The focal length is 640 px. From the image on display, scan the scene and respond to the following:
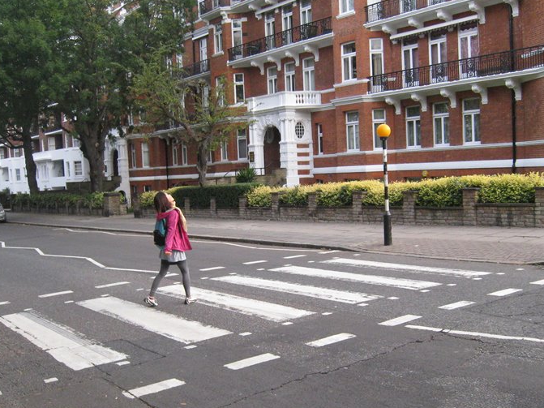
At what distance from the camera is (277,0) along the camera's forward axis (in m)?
39.8

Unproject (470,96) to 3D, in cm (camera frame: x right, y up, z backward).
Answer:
(907, 491, -2908)

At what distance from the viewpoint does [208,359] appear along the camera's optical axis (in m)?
7.00

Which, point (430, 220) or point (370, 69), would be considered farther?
point (370, 69)

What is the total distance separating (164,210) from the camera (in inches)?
399

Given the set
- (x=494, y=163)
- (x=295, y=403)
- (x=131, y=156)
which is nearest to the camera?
(x=295, y=403)

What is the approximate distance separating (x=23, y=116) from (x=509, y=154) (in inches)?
1125

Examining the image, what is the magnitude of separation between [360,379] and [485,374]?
1192mm

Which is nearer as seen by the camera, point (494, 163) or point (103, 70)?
point (494, 163)

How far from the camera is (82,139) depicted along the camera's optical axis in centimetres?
4239

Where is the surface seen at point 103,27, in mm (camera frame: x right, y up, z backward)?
(-9883, 10347, -38382)

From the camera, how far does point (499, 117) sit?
27770 millimetres

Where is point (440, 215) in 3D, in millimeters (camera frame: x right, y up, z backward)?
(5427, -366, -20322)

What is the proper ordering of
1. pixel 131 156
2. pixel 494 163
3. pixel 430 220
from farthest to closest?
pixel 131 156
pixel 494 163
pixel 430 220

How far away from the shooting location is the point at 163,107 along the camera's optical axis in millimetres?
32704

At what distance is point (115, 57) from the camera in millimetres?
39378

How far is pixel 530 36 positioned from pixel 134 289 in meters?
21.6

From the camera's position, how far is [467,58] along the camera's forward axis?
28661 millimetres

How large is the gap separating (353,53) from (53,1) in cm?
1639

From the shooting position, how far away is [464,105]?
29441mm

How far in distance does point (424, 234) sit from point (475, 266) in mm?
5472

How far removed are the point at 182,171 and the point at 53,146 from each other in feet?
109

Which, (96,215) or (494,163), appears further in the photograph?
(96,215)
